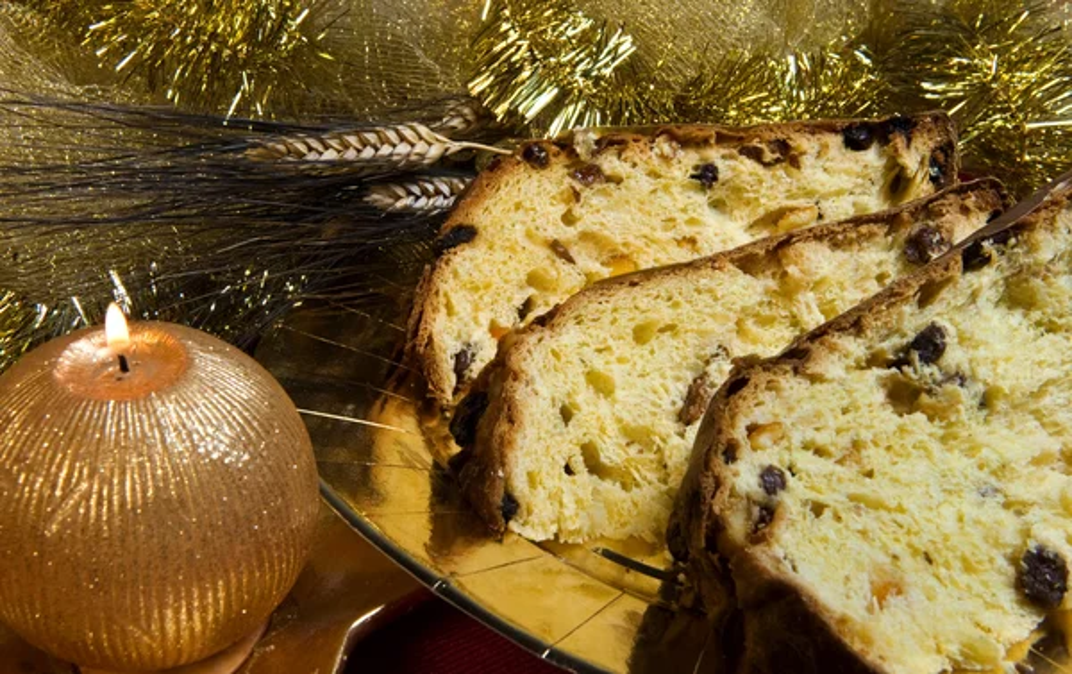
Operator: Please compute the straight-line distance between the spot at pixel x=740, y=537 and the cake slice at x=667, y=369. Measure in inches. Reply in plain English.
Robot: The spot at pixel x=740, y=537 and the cake slice at x=667, y=369 are 2.4 in apart.
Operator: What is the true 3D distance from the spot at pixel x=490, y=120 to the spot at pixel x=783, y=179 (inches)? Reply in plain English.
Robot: The estimated distance from the spot at pixel x=783, y=179 to the spot at pixel x=490, y=120 is 3.5 in.
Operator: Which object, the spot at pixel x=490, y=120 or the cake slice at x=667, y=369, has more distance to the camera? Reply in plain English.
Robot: Depth comparison of the spot at pixel x=490, y=120 and the cake slice at x=667, y=369: the farther is the spot at pixel x=490, y=120.
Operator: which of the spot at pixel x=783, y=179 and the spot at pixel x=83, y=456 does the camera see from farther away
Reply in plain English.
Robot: Of the pair the spot at pixel x=783, y=179 and the spot at pixel x=83, y=456, the one farther out is the spot at pixel x=783, y=179.
